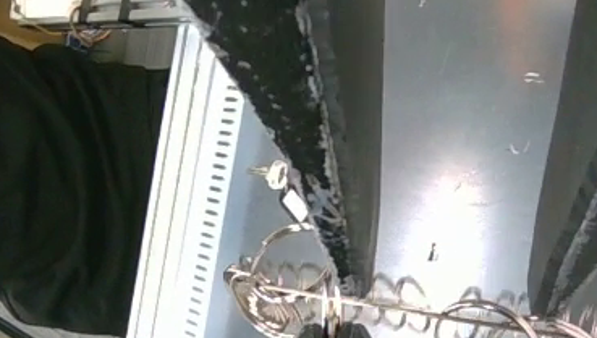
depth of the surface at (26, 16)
88.6 centimeters.
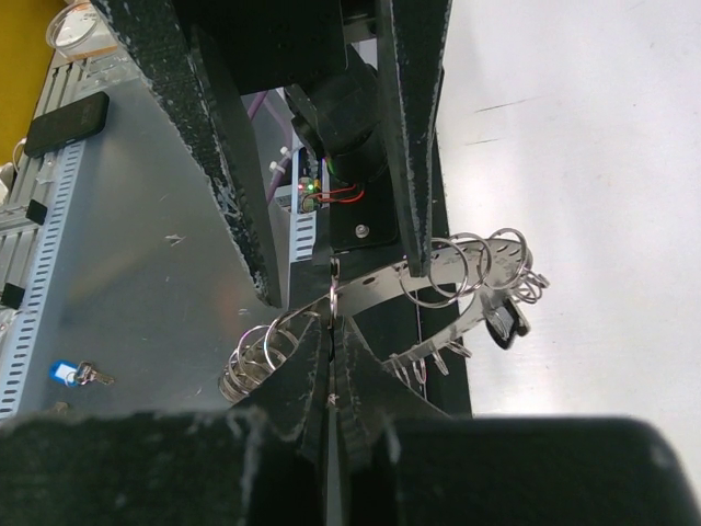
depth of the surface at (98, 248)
58.6 centimeters.
